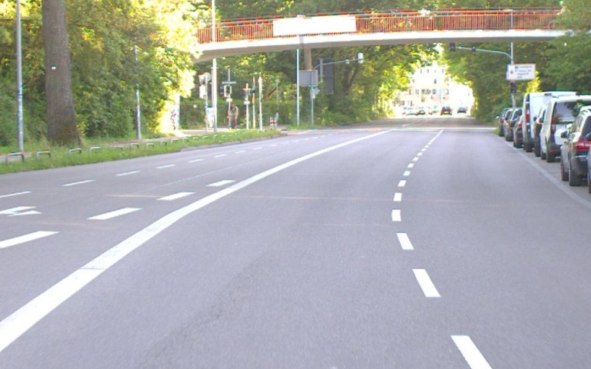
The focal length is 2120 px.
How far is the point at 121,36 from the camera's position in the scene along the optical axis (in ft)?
258

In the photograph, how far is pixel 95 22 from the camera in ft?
260

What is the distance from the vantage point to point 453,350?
13.6m

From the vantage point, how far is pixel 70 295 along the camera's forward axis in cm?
1714

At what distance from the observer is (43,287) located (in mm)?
17794

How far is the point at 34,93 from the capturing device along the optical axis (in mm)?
75121
